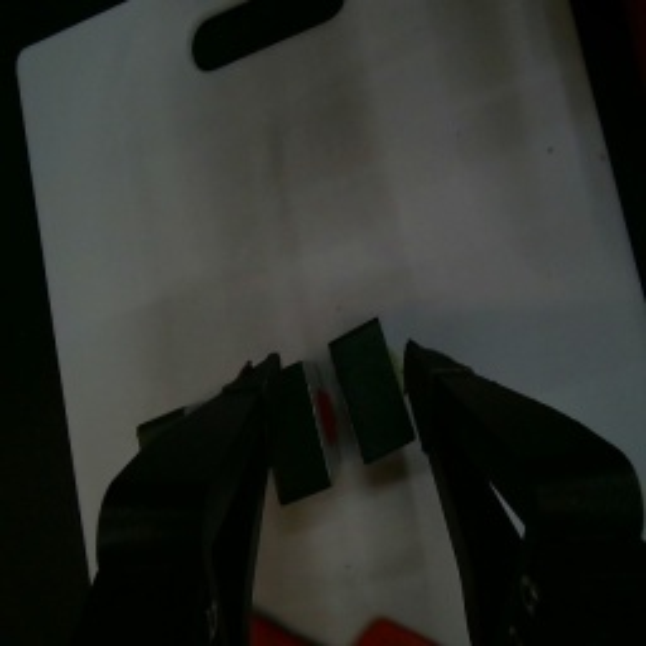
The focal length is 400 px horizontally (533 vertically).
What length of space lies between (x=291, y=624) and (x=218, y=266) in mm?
130

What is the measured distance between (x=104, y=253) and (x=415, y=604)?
195mm

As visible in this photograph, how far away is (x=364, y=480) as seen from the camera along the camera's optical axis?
178mm

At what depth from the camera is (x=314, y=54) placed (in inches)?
7.58

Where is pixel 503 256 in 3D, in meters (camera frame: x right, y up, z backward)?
(0.080, 0.023, -0.176)

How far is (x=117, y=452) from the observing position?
0.193 metres

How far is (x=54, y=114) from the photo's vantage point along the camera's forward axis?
20.9cm

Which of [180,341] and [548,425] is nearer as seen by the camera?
[548,425]

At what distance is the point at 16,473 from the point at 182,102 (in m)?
0.166

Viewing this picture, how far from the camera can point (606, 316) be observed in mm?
169

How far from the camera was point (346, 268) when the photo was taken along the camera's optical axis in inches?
7.26

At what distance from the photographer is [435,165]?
18.2 cm

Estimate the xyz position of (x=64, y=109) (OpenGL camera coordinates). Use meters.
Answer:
(-0.139, 0.085, -0.208)

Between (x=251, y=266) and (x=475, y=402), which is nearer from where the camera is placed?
(x=475, y=402)

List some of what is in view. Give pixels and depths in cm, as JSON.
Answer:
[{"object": "sushi roll", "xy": [372, 394], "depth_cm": 14.9}]

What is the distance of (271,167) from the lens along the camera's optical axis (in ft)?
0.629

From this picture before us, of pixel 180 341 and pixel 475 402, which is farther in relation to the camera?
pixel 180 341
